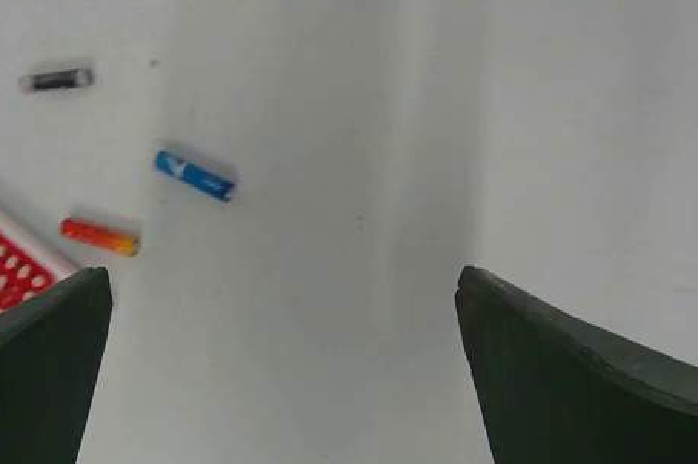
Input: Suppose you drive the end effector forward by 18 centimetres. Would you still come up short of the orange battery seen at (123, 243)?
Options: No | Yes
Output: No
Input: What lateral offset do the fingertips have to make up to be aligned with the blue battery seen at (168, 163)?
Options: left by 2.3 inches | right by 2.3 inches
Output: left by 2.3 inches
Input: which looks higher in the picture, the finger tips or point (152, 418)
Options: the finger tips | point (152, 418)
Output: the finger tips
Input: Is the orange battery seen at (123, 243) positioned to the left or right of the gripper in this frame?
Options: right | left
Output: left
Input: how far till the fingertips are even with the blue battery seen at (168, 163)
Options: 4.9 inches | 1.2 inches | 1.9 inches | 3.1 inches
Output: 4.9 inches
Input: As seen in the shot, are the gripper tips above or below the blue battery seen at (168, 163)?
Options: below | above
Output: below
